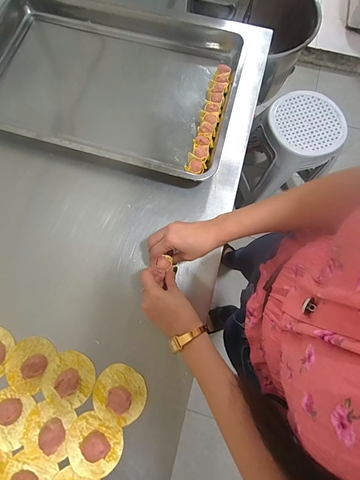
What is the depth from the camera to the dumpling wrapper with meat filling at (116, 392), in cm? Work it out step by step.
Opposite edges: (121, 363), (121, 427)
Real span parallel to the image plane: about 10.1 cm
Span in pixels = 427 - 363 = 64 px
Focal length: about 260 px
Depth = focal length * real span / span in pixels = 260 * 10.1 / 64 = 41.0 cm
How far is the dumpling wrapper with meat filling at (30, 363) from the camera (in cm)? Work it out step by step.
Opposite edges: (43, 338), (18, 393)
Real span parallel to the image plane: about 10.0 cm
Span in pixels = sqrt((43 - 18)^2 + (393 - 338)^2) = 60 px
Depth = focal length * real span / span in pixels = 260 * 10.0 / 60 = 43.3 cm
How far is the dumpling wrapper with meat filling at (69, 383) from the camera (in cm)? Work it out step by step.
Opposite edges: (80, 352), (60, 405)
Real span parallel to the image plane: about 9.0 cm
Span in pixels = sqrt((80 - 60)^2 + (405 - 352)^2) = 57 px
Depth = focal length * real span / span in pixels = 260 * 9.0 / 57 = 41.1 cm
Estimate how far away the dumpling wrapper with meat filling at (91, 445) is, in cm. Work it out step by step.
Opposite edges: (93, 411), (93, 478)
Real span parallel to the image plane: about 10.0 cm
Span in pixels = 478 - 411 = 67 px
Depth = focal length * real span / span in pixels = 260 * 10.0 / 67 = 38.8 cm
